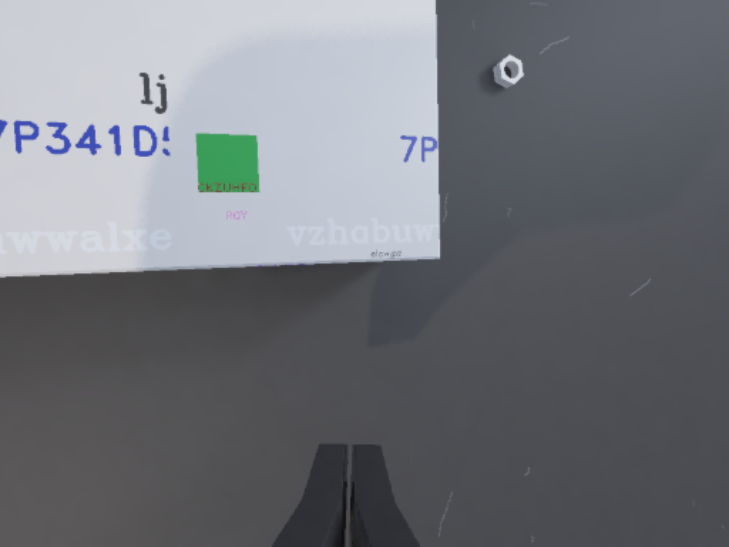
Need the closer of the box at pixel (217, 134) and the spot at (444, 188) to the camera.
The box at pixel (217, 134) sits closer.
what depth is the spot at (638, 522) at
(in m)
Approximately 0.218 metres.
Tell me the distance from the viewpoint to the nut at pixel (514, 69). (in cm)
Estimated at 18.2 centimetres.
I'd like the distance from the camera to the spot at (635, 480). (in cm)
Roughly 21.6 centimetres.
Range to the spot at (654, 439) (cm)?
About 21.8 centimetres from the camera.
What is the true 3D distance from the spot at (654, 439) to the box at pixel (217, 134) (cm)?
My estimate is 23.2 centimetres.
